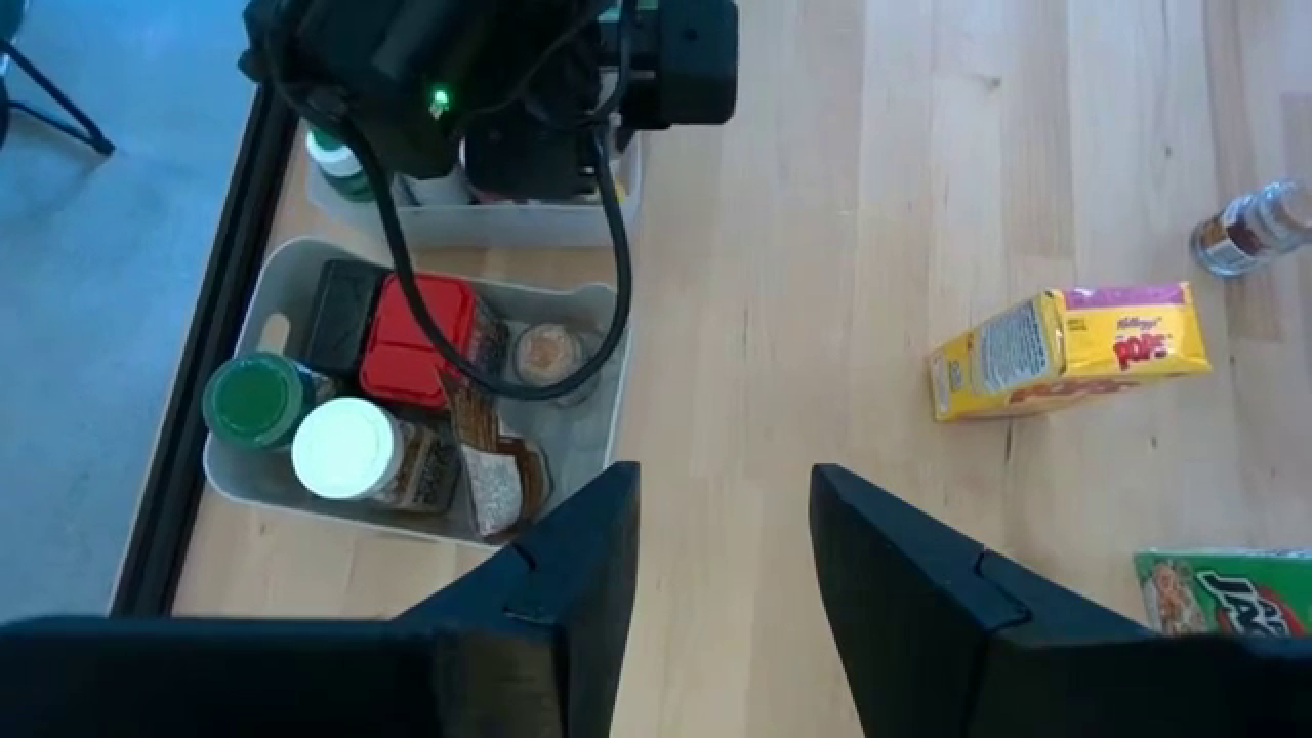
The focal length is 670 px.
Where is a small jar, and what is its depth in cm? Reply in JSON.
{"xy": [376, 460], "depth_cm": 28.7}
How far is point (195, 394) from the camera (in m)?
0.389
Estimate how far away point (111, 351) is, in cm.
128.1
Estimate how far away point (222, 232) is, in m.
0.410
